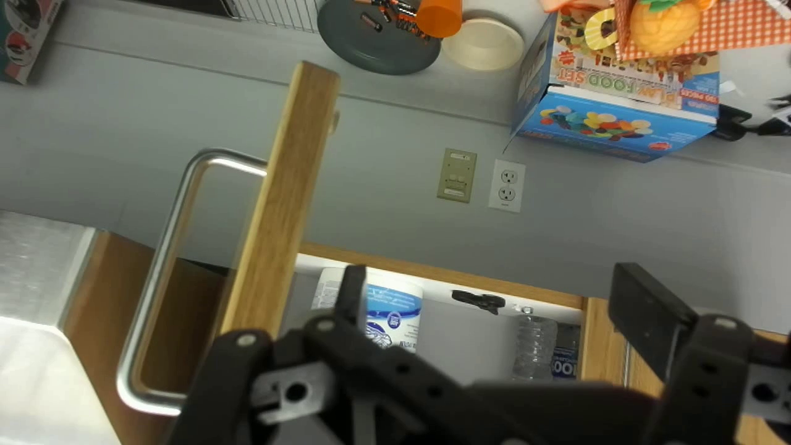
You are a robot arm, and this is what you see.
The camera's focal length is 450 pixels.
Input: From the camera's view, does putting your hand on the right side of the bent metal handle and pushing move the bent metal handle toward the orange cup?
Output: No
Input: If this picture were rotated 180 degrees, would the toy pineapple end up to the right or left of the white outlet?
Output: Left
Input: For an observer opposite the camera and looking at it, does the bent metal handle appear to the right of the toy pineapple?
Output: Yes
